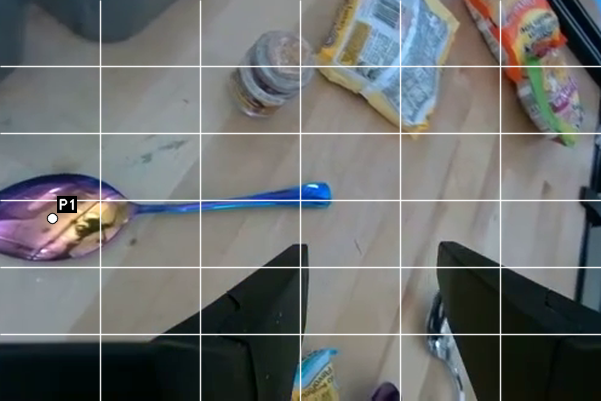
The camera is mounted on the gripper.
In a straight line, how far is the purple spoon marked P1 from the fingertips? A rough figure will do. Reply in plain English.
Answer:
My estimate: 7 inches.
